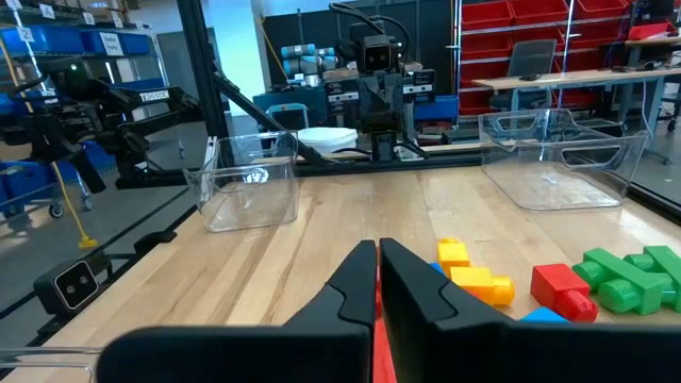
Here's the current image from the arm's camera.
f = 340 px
lateral delta fingertips to the long green block at (658,261)
(A) left 293 mm
(B) right 293 mm
B
Determine whether the small yellow block at (452,253) is positioned to the right of the gripper in the frame.
(A) No
(B) Yes
B
How far is the small yellow block at (452,253) beyond where the jaws currently end, along the gripper axis?
(A) 231 mm
(B) 474 mm
A
Am I supposed to move up or down in my camera frame to point at the small yellow block at (452,253)?
(A) up
(B) down
B
How much reach is still needed along the approach axis to get level with the long green block at (658,261)?
(A) 1548 mm
(B) 381 mm
(C) 189 mm
(D) 768 mm
C
